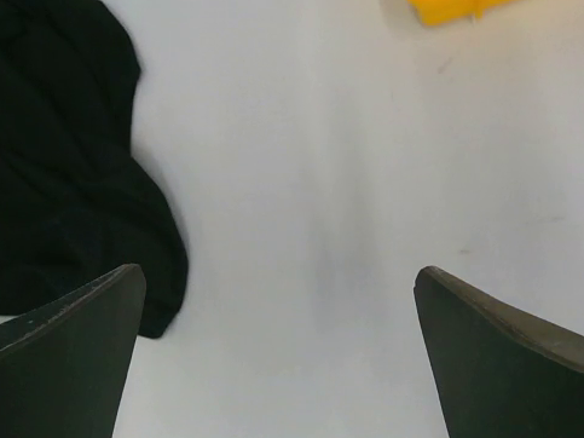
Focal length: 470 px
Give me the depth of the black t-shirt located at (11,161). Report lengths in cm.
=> 37.7
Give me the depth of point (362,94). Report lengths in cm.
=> 36.2
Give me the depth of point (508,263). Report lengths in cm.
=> 32.1
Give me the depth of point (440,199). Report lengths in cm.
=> 33.8
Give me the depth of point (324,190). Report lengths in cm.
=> 35.9
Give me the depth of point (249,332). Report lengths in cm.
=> 35.8
